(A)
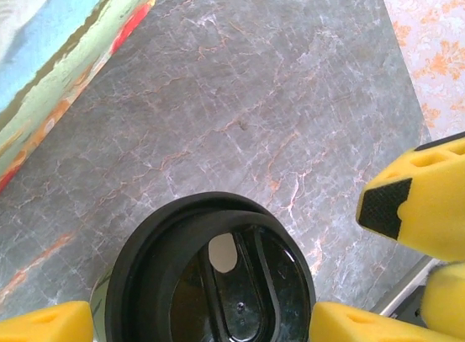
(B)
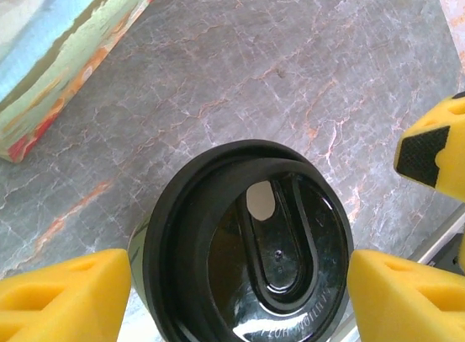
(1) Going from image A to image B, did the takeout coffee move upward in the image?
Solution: yes
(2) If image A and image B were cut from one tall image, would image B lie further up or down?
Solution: down
